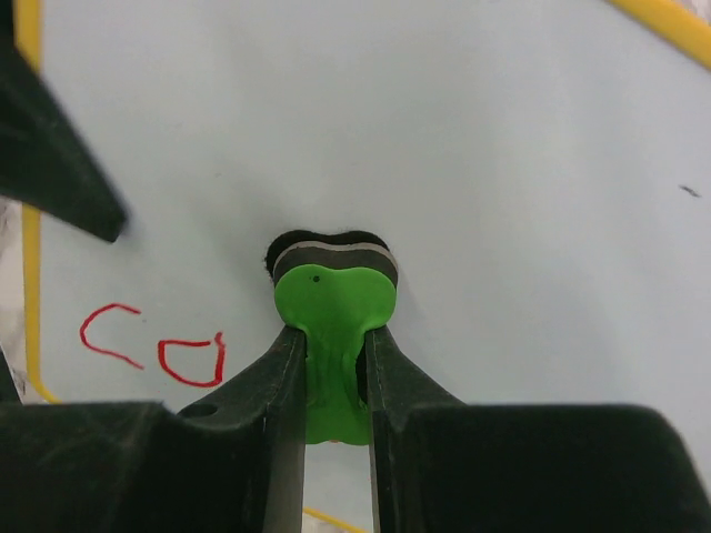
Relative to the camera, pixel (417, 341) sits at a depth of 0.161m.
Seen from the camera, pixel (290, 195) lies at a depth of 0.136m.
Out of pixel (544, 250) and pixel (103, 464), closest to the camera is pixel (103, 464).
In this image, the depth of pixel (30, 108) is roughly 0.120m.
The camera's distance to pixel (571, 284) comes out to 0.144m.
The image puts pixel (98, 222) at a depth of 0.139m.
